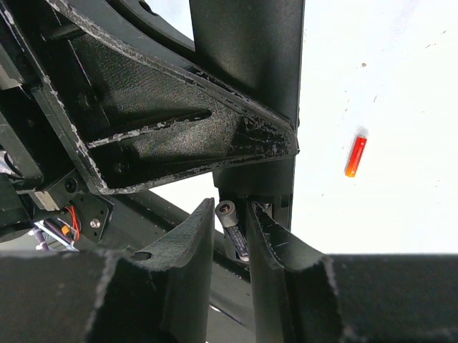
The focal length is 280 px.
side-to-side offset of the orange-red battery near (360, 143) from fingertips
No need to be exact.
5 inches right.
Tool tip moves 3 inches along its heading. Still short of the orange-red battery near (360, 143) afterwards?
Yes.
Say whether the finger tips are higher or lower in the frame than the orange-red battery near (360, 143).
Lower.
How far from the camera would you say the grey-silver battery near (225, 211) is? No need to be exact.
5 inches.
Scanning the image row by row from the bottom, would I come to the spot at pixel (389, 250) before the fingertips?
Yes.
